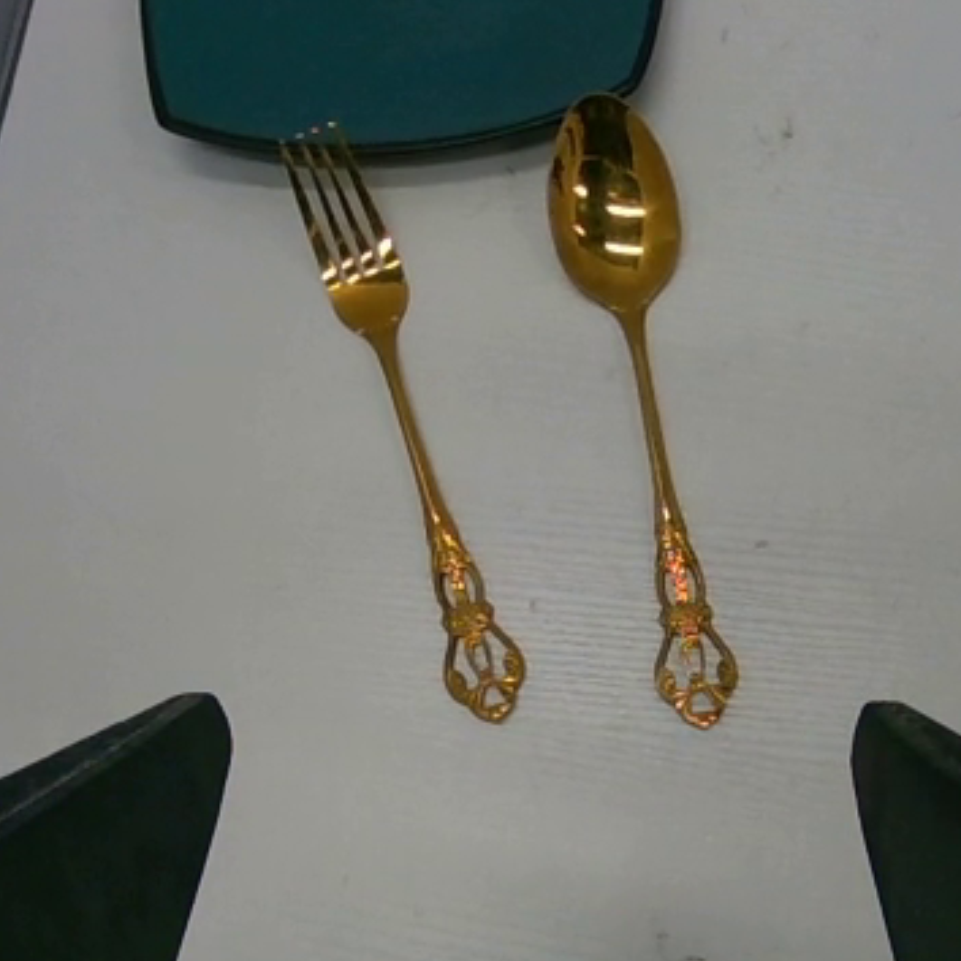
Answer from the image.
[request] Could you check whether the gripper is right or left of the gold fork seen at x=400, y=422 in this image?
[reply] Right
[request] Is the plate seen at x=400, y=42 past the 30 in mark from the gripper's fingertips when measured in a straight line? Yes or no?
[reply] No
[request] Which way — right or left — should the gripper move to line up with the gold spoon seen at x=639, y=340?
[reply] Right
